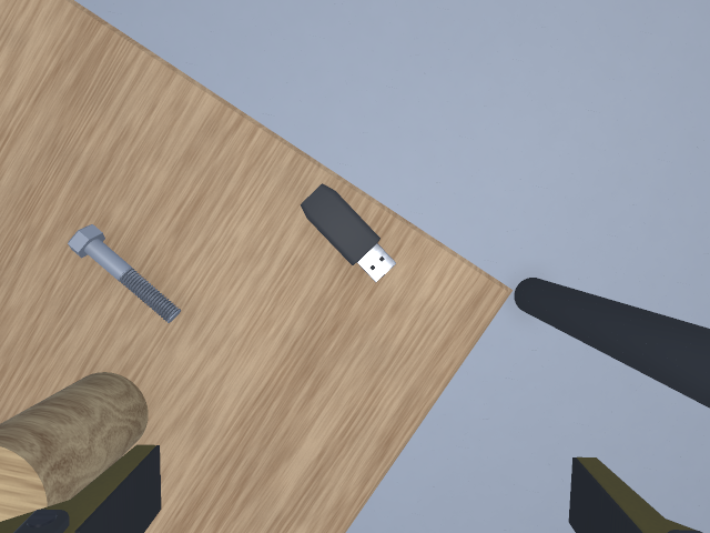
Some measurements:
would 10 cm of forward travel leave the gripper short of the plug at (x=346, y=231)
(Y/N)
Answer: N
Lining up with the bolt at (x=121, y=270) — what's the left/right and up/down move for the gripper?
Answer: left by 10.2 cm; up by 4.7 cm
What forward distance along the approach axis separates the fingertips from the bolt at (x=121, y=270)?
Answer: 7.6 cm
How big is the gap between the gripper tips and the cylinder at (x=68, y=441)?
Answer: 10.7 cm
